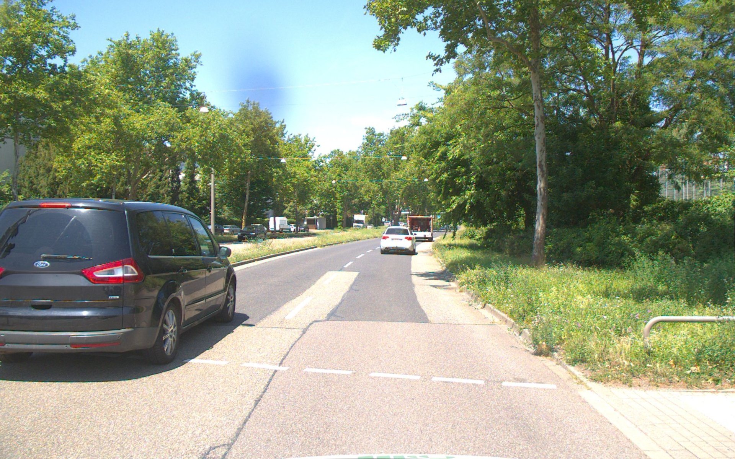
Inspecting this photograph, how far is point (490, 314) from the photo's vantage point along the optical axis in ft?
33.7

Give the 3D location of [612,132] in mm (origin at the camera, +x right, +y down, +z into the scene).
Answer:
(8378, -3106, 21663)

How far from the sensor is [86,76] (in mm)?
31422

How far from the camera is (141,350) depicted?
5.80 m

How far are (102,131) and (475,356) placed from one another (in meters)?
41.7

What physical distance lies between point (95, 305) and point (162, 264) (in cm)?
116

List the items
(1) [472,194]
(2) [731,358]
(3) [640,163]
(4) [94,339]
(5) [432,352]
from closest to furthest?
1. (4) [94,339]
2. (2) [731,358]
3. (5) [432,352]
4. (3) [640,163]
5. (1) [472,194]

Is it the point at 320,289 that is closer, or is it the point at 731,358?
the point at 731,358

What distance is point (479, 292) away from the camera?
12.5m

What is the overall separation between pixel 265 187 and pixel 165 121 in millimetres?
26146

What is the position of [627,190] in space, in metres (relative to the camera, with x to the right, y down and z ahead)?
(9.96, -1.33, 24.28)

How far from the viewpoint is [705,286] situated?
9654mm

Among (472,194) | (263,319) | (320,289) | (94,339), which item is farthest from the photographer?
(472,194)

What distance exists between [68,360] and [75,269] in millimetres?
697

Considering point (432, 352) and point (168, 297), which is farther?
point (432, 352)

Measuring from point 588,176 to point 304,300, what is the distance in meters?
14.3

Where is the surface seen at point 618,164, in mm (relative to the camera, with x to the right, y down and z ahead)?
(8265, -1980, 20823)

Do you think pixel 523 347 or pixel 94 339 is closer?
pixel 94 339

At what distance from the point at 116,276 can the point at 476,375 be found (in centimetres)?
345

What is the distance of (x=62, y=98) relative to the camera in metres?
30.5

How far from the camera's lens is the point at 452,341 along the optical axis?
7.82 meters

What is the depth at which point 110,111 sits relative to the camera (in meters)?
40.0

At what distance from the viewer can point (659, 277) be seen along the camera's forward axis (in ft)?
42.5
